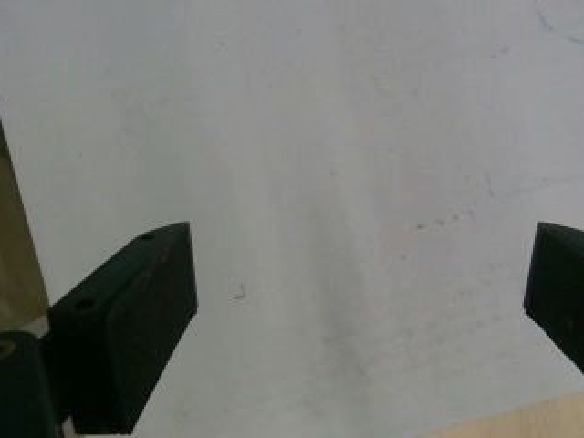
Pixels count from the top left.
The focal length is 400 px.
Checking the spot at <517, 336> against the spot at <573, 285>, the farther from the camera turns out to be the spot at <517, 336>.
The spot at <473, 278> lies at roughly 21.9 cm from the camera.
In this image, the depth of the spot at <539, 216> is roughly 21.7 cm.
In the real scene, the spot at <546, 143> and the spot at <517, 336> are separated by 11.3 cm, point to point.
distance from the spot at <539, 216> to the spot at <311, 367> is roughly 15.6 cm
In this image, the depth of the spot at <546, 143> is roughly 21.6 cm.
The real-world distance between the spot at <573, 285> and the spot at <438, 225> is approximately 14.3 cm.
